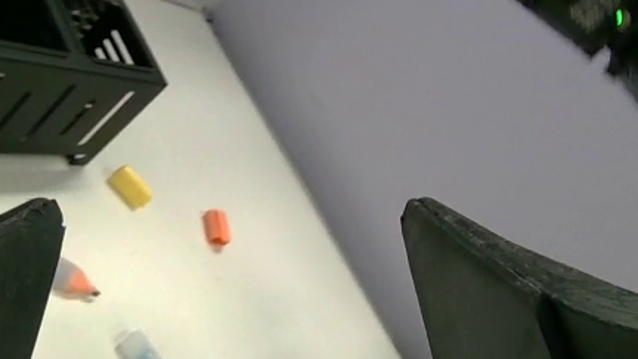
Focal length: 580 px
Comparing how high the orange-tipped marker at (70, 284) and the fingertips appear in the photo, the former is lower.
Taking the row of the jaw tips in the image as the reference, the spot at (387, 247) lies below it.
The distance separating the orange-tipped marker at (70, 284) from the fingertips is 349 mm.
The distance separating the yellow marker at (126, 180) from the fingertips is 440 mm.
